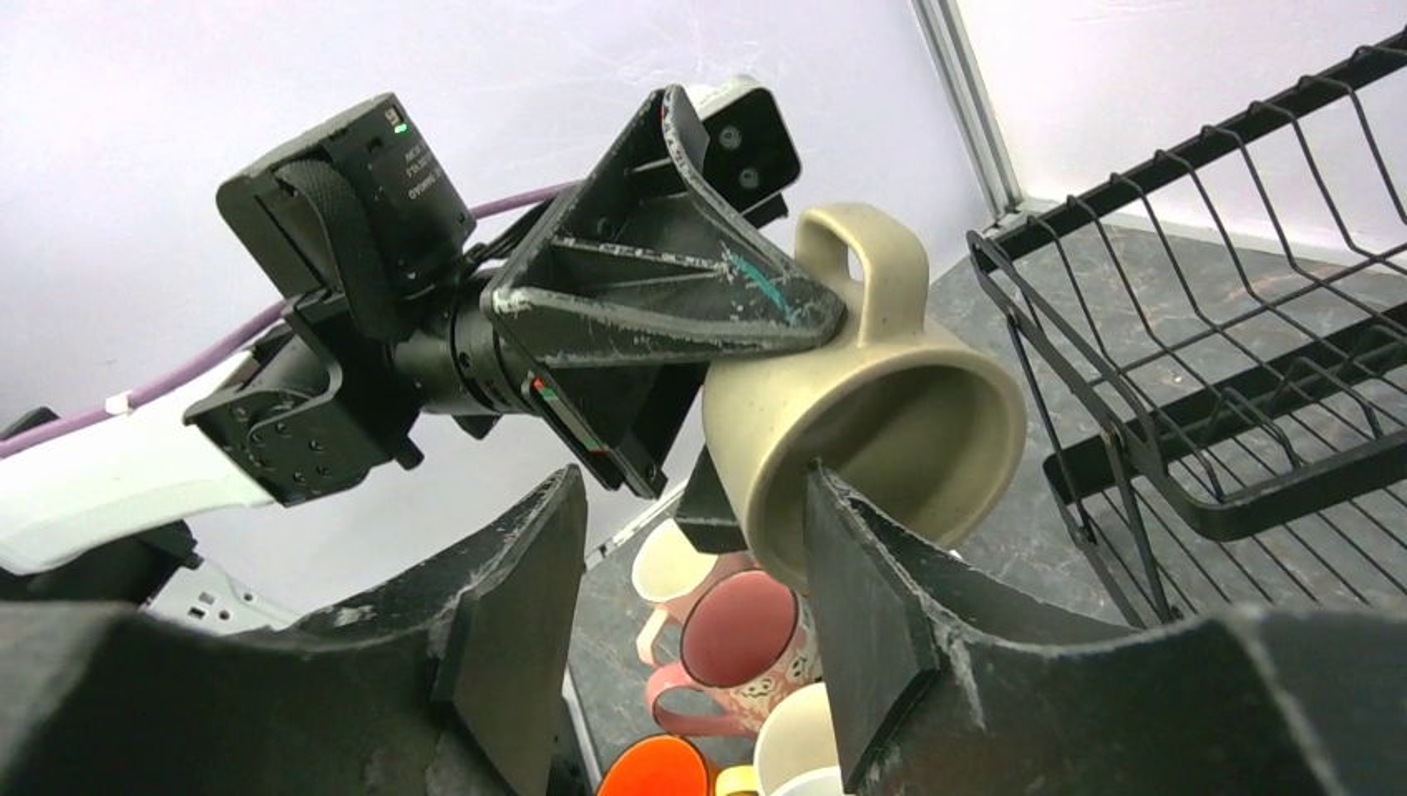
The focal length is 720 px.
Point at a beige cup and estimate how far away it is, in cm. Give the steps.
Location: (891, 405)
Endpoints: (724, 485), (948, 332)
Span in pixels = sqrt((948 - 724)^2 + (485 - 332)^2) = 271 px
True span ≈ 5.6 cm
Distance from the camera = focal length * true span / span in pixels = 720 * 5.6 / 271 = 14.9 cm
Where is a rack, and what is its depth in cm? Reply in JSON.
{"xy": [1233, 496], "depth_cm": 21.8}
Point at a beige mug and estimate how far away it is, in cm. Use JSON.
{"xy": [676, 572], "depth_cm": 54.1}
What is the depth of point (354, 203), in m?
0.22
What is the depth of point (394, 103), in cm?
22.6
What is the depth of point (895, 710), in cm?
7.7
